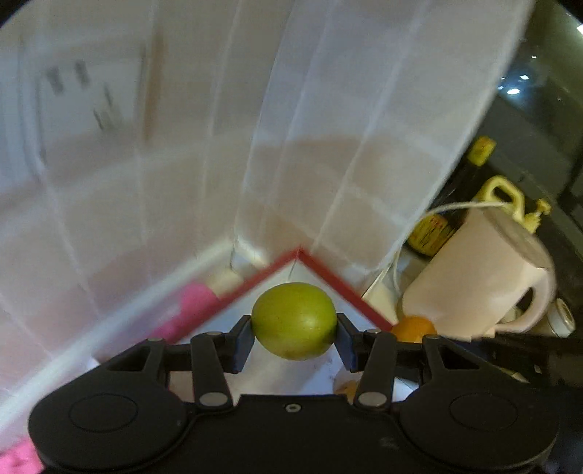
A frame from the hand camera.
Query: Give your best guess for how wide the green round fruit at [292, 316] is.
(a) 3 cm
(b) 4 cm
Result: b
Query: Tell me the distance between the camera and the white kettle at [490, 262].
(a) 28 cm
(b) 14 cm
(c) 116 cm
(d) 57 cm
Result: a
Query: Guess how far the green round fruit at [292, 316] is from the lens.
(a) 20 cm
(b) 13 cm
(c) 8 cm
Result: b
